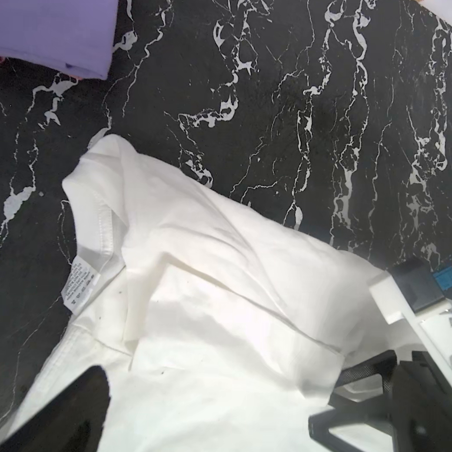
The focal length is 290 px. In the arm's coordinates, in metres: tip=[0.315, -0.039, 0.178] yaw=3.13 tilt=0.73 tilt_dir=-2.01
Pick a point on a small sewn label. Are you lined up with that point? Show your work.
Small sewn label: pixel (81, 280)
Where the gripper would land if lowered straight down: (185, 316)
Error right in the image ~ -0.076 m
Error up in the image ~ 0.027 m
Image right, in the arm's axes = (cos(yaw), sin(yaw)) = (cos(3.13), sin(3.13)) = (-1.000, 0.012)
Image up, in the arm's axes = (-sin(yaw), cos(yaw)) = (-0.012, -1.000)
Move = error right * image right + error up * image up = -0.076 * (-1.000, 0.012) + 0.027 * (-0.012, -1.000) = (0.076, -0.028) m
Target = tip + move = (0.315, -0.039) + (0.076, -0.028) = (0.391, -0.067) m
Distance to move = sqrt(0.076**2 + (-0.028)**2) = 0.081 m
Lined up (within 0.02 m)? 0.081 >= 0.02, so no
